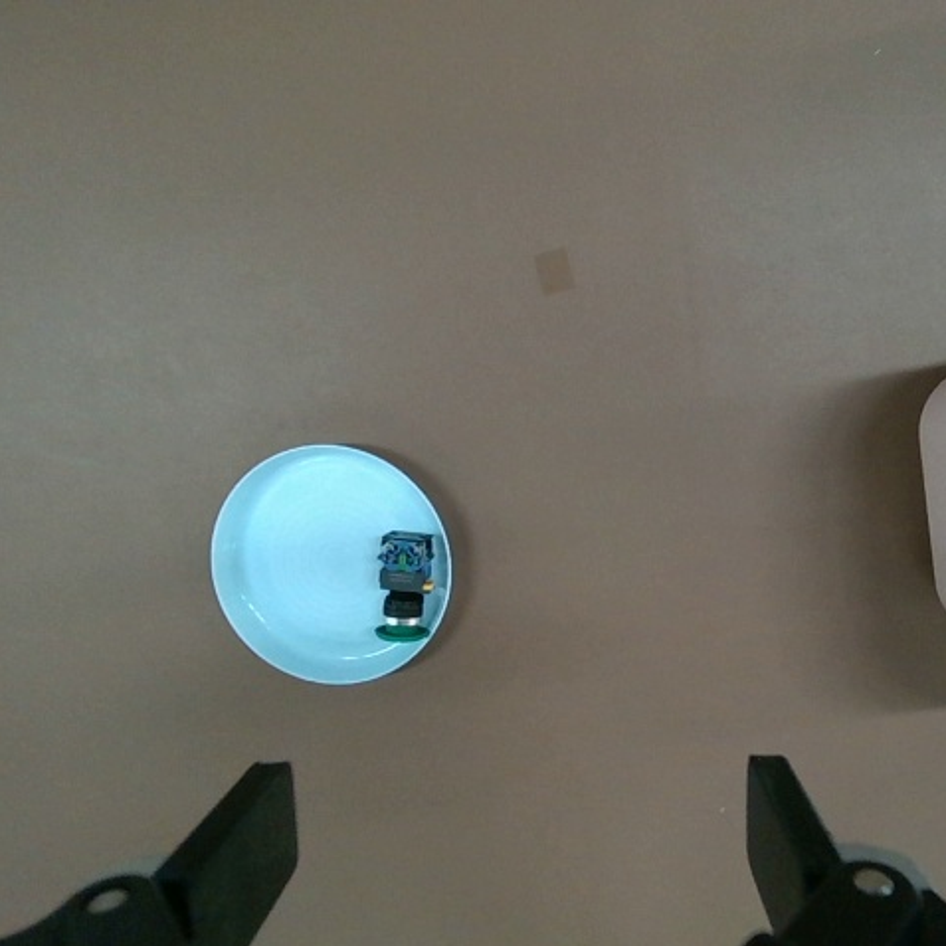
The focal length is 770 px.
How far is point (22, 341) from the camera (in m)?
0.585
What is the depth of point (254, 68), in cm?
54.8
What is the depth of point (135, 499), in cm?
59.7
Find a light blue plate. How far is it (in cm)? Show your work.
Pixel: (301, 525)
Edges: (212, 565), (450, 565)
Size in the image = 450 − 212 = 238 px
Physical size ≈ 18.3 cm
Distance = focal length × physical size ÷ size in the image = 770 × 18.3 ÷ 238 = 59.2 cm
